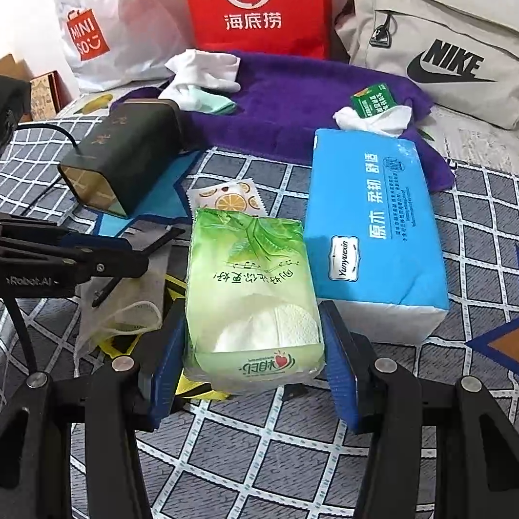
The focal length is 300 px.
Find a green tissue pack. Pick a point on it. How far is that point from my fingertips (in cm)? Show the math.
Where the fingertips would meet: at (256, 313), depth: about 12.9 cm
Green tissue pack: at (252, 313), depth: about 10.5 cm
Ahead = object depth - fingertip depth = 10.5 - 12.9 = -2.4 cm
Right of the fingertips: about -0.2 cm
Down from the fingertips: about -0.7 cm
Distance = sqrt(ahead^2 + right^2 + down^2) = sqrt((-2.4)^2 + (-0.2)^2 + (-0.7)^2) = 2.5 cm
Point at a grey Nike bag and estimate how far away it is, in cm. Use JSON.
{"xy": [480, 68], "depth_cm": 29.4}
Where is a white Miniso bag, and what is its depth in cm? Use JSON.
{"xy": [119, 37], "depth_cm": 38.5}
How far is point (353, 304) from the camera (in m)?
0.142
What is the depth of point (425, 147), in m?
0.249
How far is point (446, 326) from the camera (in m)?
0.172
